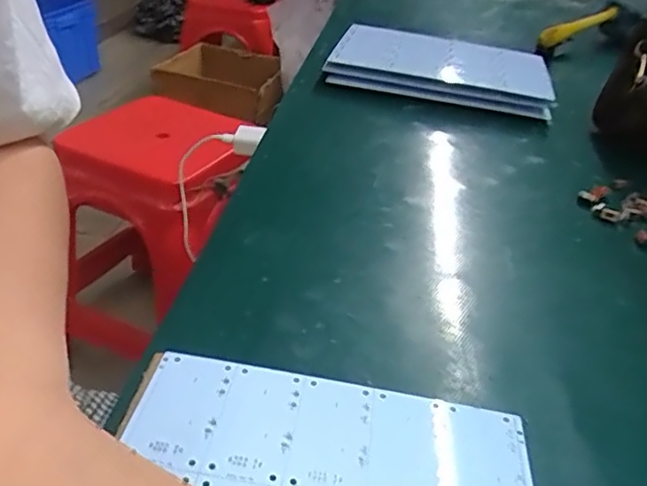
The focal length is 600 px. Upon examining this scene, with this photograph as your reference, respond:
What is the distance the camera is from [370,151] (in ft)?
1.763

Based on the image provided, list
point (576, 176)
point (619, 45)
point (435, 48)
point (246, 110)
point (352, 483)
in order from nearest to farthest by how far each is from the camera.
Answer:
point (352, 483) < point (576, 176) < point (435, 48) < point (619, 45) < point (246, 110)

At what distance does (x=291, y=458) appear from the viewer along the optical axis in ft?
0.796

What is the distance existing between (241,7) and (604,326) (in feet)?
5.922

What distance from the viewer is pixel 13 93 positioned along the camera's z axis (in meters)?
0.252

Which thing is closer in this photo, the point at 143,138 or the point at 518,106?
the point at 518,106

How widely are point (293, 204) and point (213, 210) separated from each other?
1.935ft

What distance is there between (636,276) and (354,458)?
0.884ft

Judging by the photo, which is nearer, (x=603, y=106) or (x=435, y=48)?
(x=603, y=106)

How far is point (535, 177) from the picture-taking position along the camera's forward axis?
524 mm

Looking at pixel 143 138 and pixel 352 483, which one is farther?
pixel 143 138

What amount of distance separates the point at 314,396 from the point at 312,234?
163mm

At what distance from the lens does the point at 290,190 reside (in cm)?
46.7

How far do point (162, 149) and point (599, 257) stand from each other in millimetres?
807

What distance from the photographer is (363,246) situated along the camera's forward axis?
41.1 centimetres

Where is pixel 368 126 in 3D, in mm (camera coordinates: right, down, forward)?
(44, -114, 592)

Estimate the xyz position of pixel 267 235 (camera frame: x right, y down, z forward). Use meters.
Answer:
(-0.038, -0.005, 0.410)

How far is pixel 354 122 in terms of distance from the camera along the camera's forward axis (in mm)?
586

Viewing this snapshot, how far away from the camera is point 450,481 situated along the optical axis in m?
0.241

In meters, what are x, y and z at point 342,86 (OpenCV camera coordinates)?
(0.021, -0.169, 0.652)

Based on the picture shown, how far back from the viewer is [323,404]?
26.8 cm

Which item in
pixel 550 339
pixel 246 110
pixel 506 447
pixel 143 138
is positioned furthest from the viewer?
pixel 246 110

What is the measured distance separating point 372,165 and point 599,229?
0.613ft
